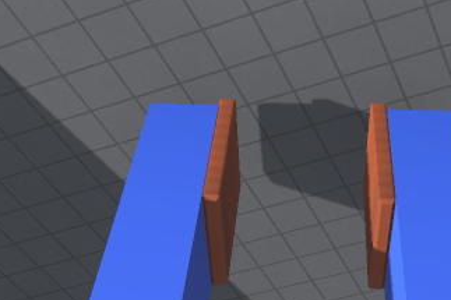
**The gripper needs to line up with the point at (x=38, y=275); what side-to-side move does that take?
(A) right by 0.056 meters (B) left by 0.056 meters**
B

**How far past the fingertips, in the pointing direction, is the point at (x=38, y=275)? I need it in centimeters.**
0.8 centimeters

